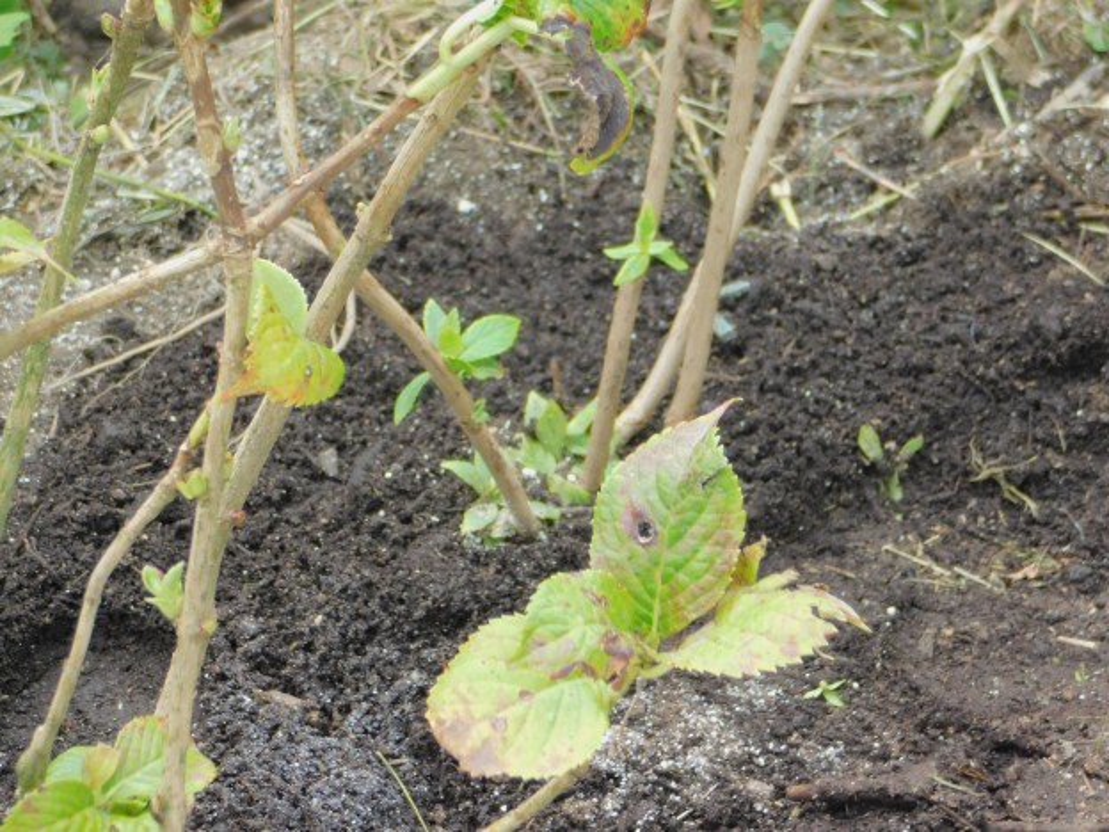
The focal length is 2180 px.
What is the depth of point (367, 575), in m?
0.968
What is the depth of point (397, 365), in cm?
110.6
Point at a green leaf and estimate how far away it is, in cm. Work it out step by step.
Position in the image: (670, 527)
Edge pixels: (653, 642), (686, 422)
Span in the image = sqrt((686 - 653)^2 + (642 - 422)^2) = 222 px
True span: about 6.7 cm
Depth = focal length * true span / span in the image = 2180 * 6.7 / 222 = 65.8 cm
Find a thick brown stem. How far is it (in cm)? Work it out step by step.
Position in the image: (87, 619)
Edge pixels: (20, 790), (183, 445)
Span in the image = sqrt((183 - 20)^2 + (790 - 445)^2) = 382 px
True span: about 12.4 cm
Depth = focal length * true span / span in the image = 2180 * 12.4 / 382 = 70.8 cm
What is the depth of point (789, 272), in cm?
115.9
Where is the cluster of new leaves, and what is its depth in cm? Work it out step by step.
Position in the image: (628, 616)
Edge pixels: (450, 751), (741, 530)
Span in the image = sqrt((741 - 450)^2 + (751 - 530)^2) = 365 px
True span: about 10.7 cm
Depth = focal length * true span / span in the image = 2180 * 10.7 / 365 = 63.9 cm
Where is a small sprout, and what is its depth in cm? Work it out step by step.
Position in the image: (461, 351)
Edge pixels: (393, 406), (510, 315)
Span in the image = sqrt((510 - 393)^2 + (406 - 315)^2) = 148 px
True span: about 6.2 cm
Depth = focal length * true span / span in the image = 2180 * 6.2 / 148 = 91.3 cm
